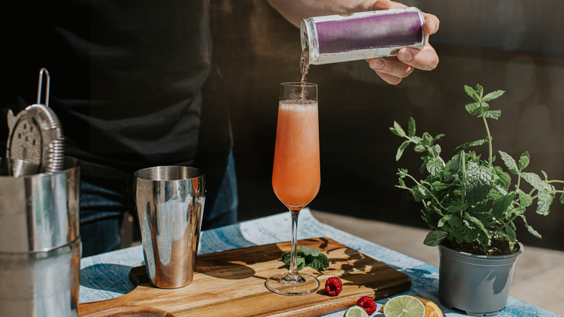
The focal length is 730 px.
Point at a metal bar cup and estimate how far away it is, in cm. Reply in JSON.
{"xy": [170, 221], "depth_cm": 83.5}
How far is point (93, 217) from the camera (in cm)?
108.5
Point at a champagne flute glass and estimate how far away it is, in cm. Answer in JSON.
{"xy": [296, 172], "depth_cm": 89.9}
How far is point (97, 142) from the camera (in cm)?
106.7
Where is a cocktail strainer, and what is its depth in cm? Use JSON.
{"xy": [36, 137], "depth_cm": 65.3}
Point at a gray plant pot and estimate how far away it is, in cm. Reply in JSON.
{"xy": [475, 281], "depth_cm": 81.2}
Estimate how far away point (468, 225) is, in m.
0.80
